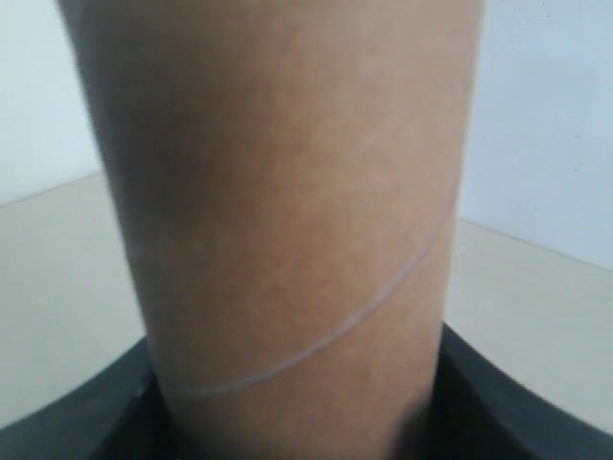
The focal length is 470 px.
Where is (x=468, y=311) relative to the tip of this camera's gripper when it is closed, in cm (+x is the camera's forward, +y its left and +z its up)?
(38.0, -17.4, -7.5)

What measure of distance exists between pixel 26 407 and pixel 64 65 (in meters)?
0.61

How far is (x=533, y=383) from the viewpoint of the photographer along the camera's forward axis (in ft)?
1.36

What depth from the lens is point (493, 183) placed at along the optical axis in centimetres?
60.5

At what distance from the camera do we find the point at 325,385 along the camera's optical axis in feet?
0.25

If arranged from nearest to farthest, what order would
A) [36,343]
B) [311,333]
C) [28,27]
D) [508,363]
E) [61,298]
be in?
[311,333], [508,363], [36,343], [61,298], [28,27]

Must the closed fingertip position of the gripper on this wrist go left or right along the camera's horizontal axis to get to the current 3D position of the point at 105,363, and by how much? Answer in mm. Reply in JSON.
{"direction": "left", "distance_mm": 198}

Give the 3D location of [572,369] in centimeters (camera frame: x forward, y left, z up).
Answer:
(42.4, -23.8, -14.1)

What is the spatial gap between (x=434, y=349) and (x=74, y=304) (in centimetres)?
56.8

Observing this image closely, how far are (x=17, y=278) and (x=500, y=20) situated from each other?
0.67 m

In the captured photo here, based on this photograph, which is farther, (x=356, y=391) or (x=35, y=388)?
(x=35, y=388)

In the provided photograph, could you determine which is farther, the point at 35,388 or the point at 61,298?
the point at 61,298

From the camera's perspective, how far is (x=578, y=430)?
0.219ft

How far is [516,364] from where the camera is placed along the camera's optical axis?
0.43 m

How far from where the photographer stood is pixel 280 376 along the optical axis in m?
0.07

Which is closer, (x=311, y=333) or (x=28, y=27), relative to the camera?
(x=311, y=333)

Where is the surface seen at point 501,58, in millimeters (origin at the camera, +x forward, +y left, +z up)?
(539, -223, 172)

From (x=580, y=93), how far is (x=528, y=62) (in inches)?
2.52

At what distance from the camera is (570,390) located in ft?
1.33

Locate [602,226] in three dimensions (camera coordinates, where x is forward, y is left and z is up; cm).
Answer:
(52.7, -33.0, -1.8)

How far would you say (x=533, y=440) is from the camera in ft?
0.21

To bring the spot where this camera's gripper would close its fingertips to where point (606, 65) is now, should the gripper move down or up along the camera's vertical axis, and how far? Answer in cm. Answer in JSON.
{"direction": "up", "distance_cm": 17.4}

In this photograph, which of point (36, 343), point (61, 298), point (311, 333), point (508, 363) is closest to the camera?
point (311, 333)

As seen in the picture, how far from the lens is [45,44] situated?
79.9cm

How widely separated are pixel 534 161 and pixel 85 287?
0.57 m

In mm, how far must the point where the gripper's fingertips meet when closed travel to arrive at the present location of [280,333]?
51

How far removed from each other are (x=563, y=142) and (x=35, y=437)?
0.57 meters
